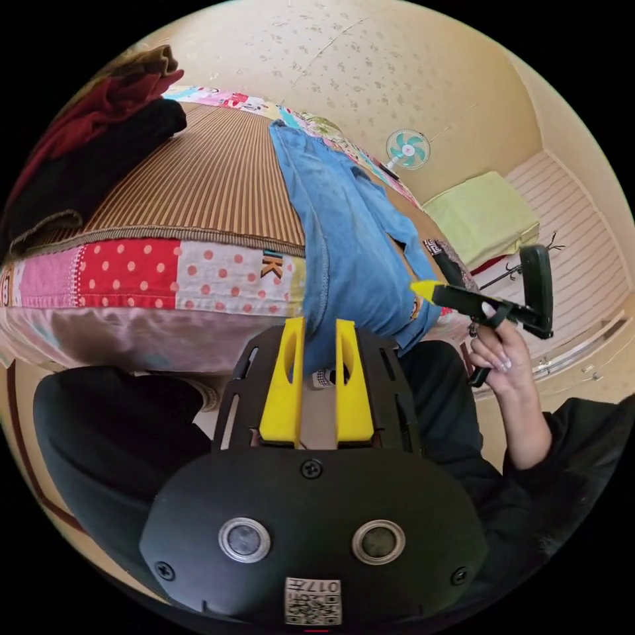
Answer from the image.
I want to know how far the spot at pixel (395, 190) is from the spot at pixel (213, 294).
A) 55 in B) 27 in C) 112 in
A) 55 in
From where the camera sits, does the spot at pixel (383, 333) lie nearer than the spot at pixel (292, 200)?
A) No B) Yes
A) No
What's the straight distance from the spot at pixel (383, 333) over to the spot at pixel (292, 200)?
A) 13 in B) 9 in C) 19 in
A) 13 in
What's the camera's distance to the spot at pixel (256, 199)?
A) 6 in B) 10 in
B) 10 in
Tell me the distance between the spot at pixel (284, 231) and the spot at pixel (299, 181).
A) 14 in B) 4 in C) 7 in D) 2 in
C) 7 in
